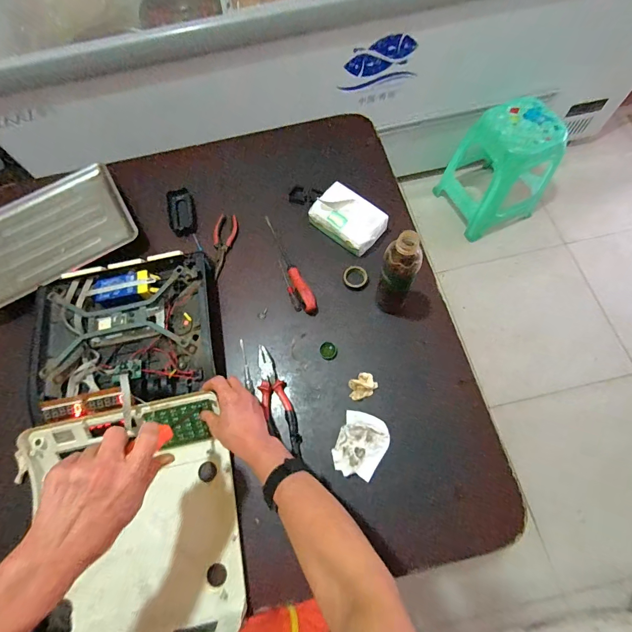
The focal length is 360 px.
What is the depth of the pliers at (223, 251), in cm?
76.0
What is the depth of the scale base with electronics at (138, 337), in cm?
65.7
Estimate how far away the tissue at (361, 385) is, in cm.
63.6
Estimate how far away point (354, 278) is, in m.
0.71
